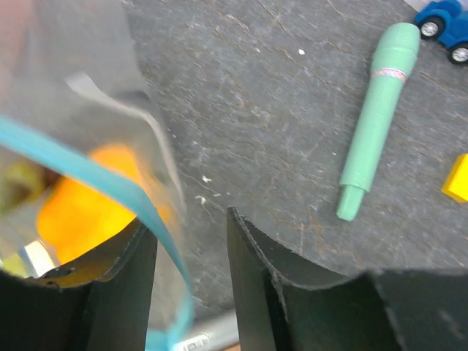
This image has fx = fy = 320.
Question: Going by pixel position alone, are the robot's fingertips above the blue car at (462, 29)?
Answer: no

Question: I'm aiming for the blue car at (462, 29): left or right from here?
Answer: right

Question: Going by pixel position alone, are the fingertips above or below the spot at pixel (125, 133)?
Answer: below

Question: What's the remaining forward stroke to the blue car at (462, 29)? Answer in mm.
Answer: 287 mm

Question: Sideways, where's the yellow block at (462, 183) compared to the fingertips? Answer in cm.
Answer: right by 30.1 cm

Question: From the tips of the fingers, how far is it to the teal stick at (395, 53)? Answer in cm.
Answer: 33.9 cm

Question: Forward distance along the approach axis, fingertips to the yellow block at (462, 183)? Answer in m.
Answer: 0.134 m

